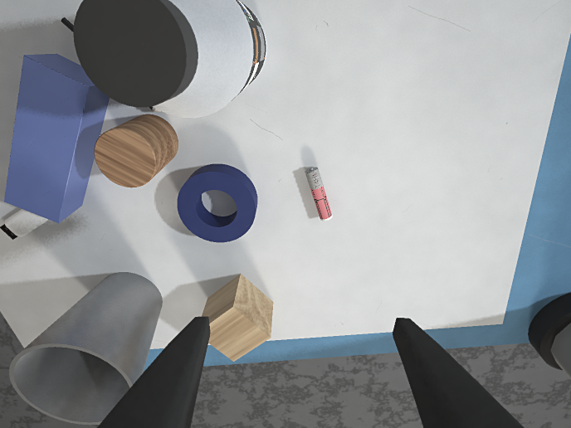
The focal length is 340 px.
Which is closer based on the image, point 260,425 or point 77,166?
point 77,166

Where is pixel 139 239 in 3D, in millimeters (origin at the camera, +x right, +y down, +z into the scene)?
(-128, 23, 299)

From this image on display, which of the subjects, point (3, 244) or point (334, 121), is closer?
point (334, 121)

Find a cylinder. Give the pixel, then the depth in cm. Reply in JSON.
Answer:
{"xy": [136, 150], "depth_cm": 21.3}

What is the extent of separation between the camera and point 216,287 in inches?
12.64

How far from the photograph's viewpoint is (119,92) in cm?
9.7

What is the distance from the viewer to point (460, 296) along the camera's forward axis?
1.053ft

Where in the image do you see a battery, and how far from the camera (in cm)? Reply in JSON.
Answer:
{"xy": [319, 193], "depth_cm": 26.5}

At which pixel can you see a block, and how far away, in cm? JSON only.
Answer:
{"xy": [238, 318], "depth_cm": 27.8}

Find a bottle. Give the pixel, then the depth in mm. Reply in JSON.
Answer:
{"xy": [163, 51], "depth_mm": 92}

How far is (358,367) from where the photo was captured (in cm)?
154.8

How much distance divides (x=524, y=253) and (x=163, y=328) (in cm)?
35.0

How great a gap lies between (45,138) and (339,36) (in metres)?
0.21

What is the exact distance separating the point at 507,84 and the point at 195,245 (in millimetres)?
270

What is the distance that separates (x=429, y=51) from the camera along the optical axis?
0.23 metres

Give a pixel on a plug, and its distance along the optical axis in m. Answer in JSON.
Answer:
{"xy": [21, 223], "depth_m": 0.282}

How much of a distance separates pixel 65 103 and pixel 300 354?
1.006 feet

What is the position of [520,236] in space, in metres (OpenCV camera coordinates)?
(0.202, 0.020, 0.291)

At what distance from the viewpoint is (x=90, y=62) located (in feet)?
0.31

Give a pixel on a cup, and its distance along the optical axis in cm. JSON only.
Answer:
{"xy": [97, 331], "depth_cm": 24.0}

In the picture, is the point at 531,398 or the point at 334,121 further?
the point at 531,398

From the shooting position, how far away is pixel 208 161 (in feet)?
0.87

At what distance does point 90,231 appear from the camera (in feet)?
0.97
